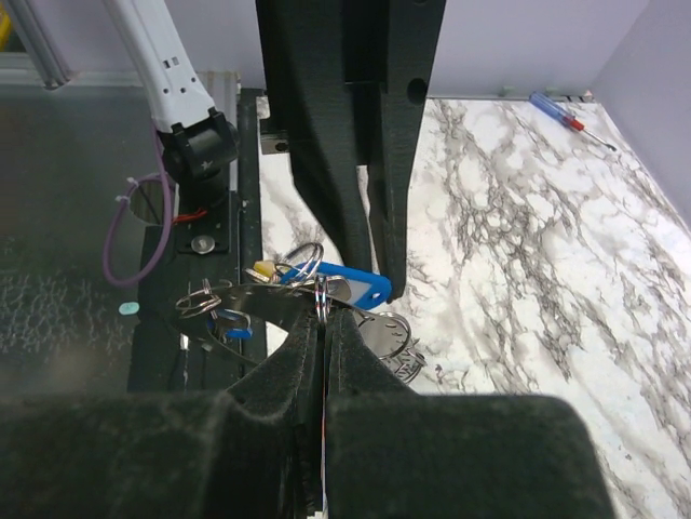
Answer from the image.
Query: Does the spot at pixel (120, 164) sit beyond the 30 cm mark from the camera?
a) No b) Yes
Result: b)
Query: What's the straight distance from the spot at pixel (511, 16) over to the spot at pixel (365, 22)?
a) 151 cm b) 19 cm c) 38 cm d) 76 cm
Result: d)
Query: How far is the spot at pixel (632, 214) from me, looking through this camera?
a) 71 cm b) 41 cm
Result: a)
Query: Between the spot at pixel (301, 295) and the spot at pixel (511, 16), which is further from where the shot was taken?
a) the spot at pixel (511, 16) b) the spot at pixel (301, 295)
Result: a)
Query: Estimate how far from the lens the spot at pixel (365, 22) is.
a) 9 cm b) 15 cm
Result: b)
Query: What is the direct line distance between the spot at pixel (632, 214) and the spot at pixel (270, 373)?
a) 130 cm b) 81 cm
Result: b)
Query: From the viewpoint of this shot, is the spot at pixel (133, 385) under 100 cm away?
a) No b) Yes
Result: b)
